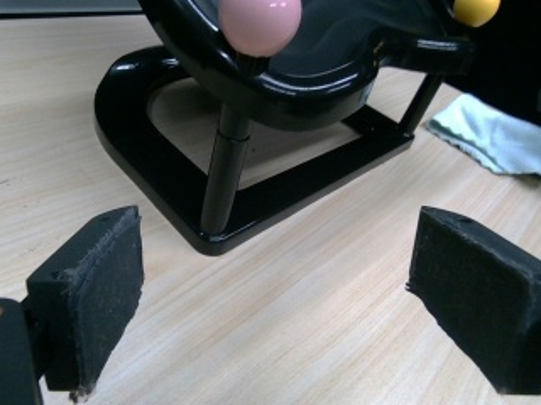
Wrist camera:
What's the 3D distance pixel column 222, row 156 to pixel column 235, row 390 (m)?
0.108 metres
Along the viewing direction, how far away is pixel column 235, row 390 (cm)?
16.3 centimetres
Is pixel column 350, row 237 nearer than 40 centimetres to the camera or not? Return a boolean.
true
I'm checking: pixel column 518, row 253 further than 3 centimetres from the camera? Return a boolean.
true
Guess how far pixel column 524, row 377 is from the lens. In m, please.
0.071 metres
